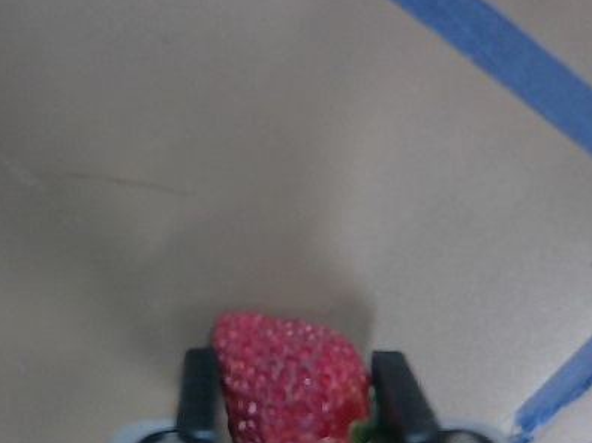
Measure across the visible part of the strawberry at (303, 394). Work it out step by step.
True span ≈ 2.9 cm
Edges: (227, 409), (369, 382)
Span in the image = √((369 − 227)² + (409 − 382)²) = 145 px
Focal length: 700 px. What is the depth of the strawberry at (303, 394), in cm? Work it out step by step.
Distance from the camera = focal length × true span / span in the image = 700 × 2.9 / 145 = 14.0 cm
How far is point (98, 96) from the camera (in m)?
0.13
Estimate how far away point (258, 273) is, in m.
0.15
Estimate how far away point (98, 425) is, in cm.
16.3
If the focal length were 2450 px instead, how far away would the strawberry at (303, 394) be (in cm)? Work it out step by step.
Distance from the camera = focal length × true span / span in the image = 2450 × 2.9 / 145 = 49.0 cm
